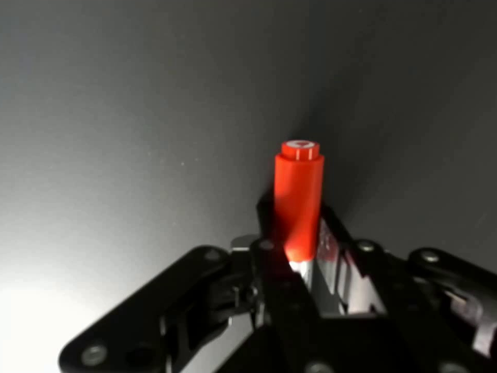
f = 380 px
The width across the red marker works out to 19mm.
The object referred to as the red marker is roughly 51mm long.
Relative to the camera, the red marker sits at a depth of 147mm.
